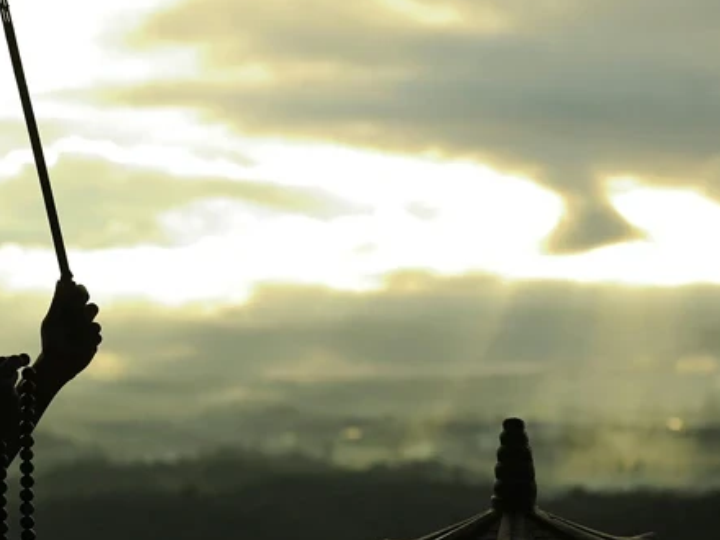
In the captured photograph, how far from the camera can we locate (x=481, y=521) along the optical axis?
6.81m

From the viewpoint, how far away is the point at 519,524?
22.1 ft

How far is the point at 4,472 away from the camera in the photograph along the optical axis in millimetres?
5298

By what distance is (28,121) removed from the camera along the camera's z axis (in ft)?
18.9

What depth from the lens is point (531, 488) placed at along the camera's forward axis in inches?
270

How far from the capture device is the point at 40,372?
5626 millimetres
